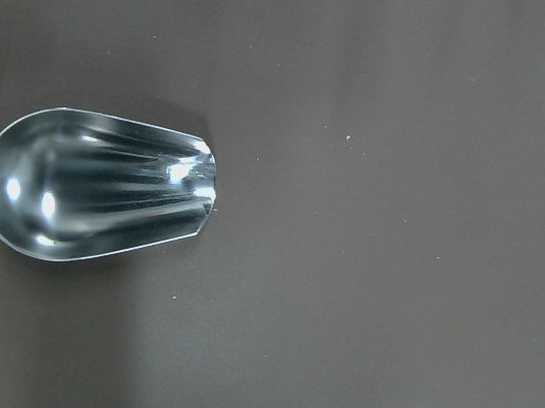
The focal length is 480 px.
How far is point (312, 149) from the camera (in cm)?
36.2
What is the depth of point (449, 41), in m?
0.370
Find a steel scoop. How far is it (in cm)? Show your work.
Position in the image: (74, 185)
Endpoints: (77, 110), (77, 258)
Apparent size = 258 − 110 = 148 px
True size ≈ 10.0 cm
Distance from the camera = focal length × true size / apparent size = 480 × 10.0 / 148 = 32.4 cm
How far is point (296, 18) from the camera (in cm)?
35.5
